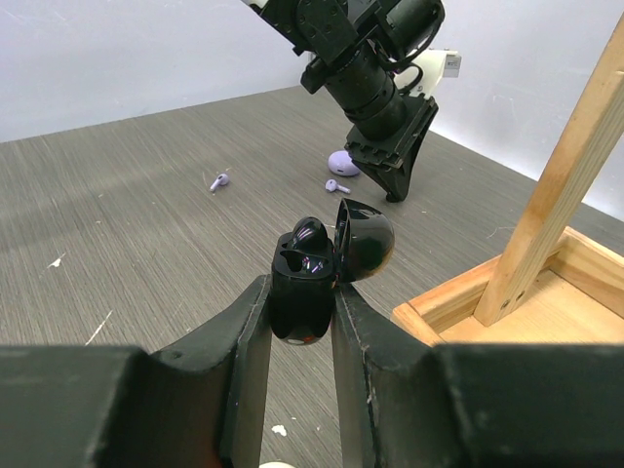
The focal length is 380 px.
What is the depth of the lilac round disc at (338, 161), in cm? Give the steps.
Physical size ≈ 3.9 cm
Edge pixels: (333, 153), (348, 175)
Size in the image = sqrt((348 - 333)^2 + (175 - 153)^2) = 27 px
Distance = focal length * physical size / size in the image = 380 * 3.9 / 27 = 54.9 cm
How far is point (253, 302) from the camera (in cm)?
11.2
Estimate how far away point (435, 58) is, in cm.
41.1
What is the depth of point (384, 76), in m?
0.366
